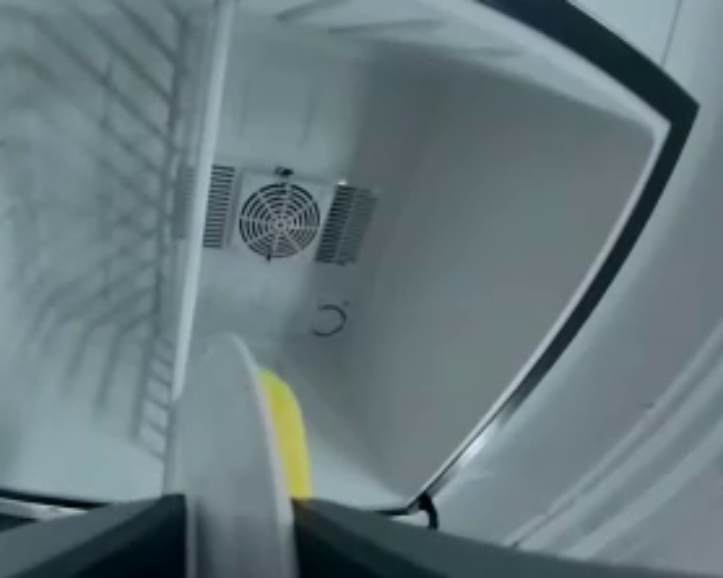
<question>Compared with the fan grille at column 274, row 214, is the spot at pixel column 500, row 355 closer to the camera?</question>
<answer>Yes.</answer>
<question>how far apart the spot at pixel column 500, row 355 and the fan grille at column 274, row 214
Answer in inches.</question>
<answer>Roughly 8.7 in.</answer>
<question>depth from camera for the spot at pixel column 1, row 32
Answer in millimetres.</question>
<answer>Roughly 163 mm.</answer>
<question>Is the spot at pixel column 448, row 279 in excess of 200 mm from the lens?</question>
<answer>Yes.</answer>
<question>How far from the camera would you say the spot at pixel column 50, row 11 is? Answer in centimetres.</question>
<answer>Roughly 19.4 cm.</answer>
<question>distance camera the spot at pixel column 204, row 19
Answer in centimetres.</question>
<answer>Roughly 24.6 cm.</answer>
